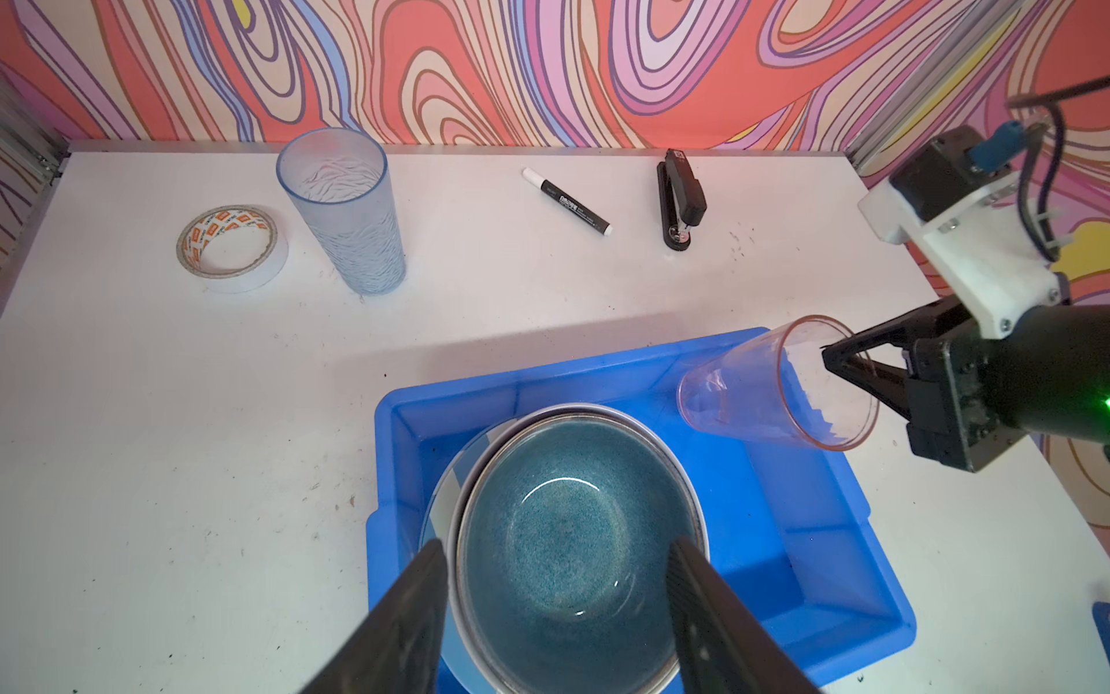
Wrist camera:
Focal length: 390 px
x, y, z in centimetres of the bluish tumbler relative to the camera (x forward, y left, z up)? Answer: [35.4, 20.6, 14.7]
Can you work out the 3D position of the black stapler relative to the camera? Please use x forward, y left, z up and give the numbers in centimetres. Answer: [51.2, -15.9, 18.5]
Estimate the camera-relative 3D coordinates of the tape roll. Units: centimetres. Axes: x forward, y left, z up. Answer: [38.9, 32.7, 5.5]
